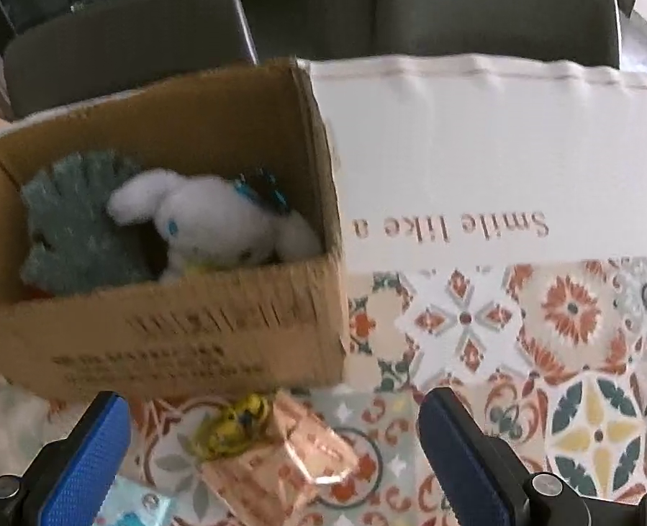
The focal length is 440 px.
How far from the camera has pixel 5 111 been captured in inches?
53.10

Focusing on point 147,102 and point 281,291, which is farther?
point 147,102

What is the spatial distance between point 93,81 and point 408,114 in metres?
0.408

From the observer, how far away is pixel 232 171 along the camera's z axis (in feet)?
0.995

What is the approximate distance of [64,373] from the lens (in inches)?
8.98

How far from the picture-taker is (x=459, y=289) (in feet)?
1.055

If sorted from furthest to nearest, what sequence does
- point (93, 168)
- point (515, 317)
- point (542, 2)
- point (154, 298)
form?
point (542, 2), point (515, 317), point (93, 168), point (154, 298)

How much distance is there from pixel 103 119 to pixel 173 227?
8.6 centimetres

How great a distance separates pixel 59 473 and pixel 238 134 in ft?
0.796

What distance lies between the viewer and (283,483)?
0.227 meters

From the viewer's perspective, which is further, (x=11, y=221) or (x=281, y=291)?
(x=11, y=221)

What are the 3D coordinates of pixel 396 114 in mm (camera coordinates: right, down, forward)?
(77, -152, 433)

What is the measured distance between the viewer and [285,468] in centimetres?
23.0

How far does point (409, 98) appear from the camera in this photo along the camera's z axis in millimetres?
447

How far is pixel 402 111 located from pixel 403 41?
0.480 feet

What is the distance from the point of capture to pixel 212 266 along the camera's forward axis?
11.16 inches

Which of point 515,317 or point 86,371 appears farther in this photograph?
point 515,317

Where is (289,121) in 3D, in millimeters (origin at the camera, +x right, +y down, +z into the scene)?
(-20, -91, 274)

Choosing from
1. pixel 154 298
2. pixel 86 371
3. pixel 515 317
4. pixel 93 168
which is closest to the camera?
pixel 154 298

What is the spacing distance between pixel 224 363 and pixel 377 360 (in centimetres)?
11.4

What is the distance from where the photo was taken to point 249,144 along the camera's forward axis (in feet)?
0.934

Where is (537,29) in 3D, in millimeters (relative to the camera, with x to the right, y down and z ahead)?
(298, -313, 491)

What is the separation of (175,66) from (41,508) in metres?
0.543
